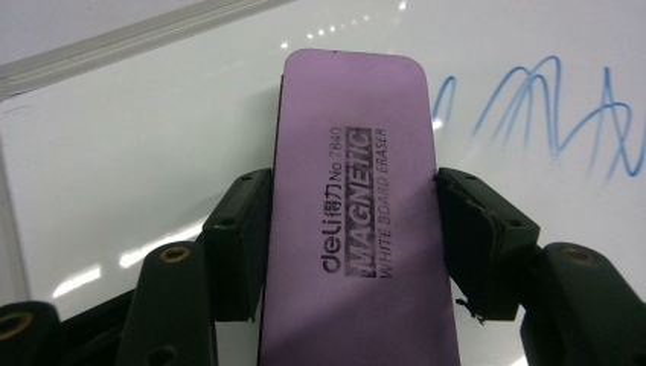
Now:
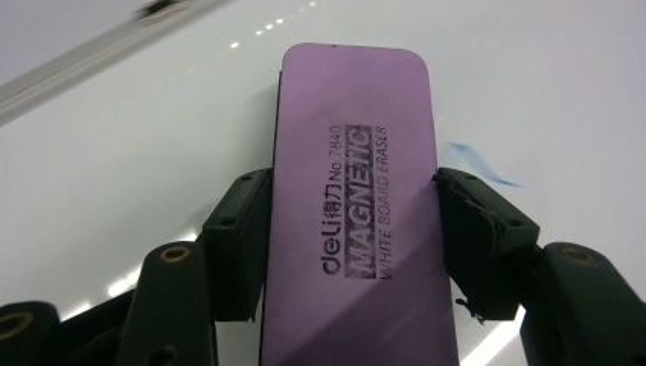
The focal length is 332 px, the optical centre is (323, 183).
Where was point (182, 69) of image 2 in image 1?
out of view
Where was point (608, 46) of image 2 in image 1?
out of view
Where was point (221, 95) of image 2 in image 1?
[455, 15]
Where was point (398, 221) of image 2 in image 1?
moved
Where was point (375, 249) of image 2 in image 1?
moved
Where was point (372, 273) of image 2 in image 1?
moved
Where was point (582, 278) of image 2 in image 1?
on the gripper
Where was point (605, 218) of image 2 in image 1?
out of view
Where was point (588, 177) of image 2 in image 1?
out of view
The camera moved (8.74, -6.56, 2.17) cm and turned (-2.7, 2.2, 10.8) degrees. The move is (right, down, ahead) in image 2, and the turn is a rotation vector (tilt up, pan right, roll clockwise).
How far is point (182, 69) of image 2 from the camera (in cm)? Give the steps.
Match in image 1: out of view, so can't triangulate
Estimated depth ≈ 14.8 cm
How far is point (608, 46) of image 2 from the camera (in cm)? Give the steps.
Match in image 1: out of view, so can't triangulate
Estimated depth ≈ 15.5 cm
